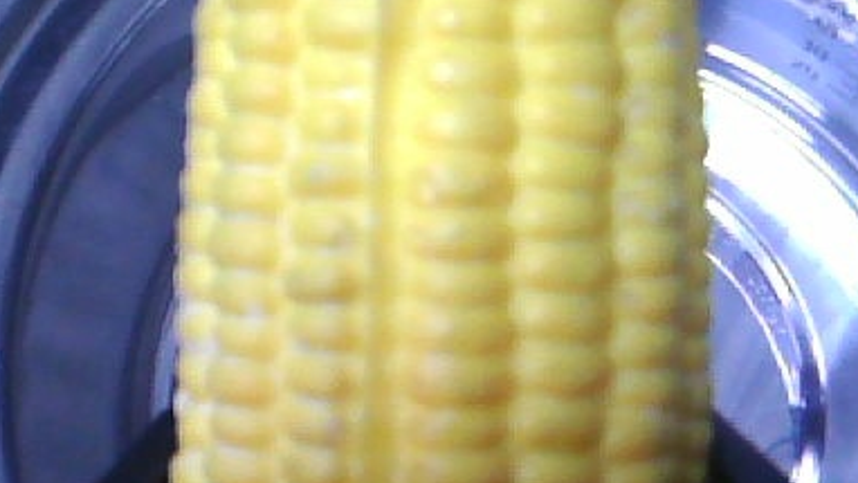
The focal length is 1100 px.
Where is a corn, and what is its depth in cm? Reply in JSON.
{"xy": [441, 459], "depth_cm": 8.0}
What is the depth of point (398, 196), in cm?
8.1
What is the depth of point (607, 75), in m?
0.087
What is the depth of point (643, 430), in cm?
8.8
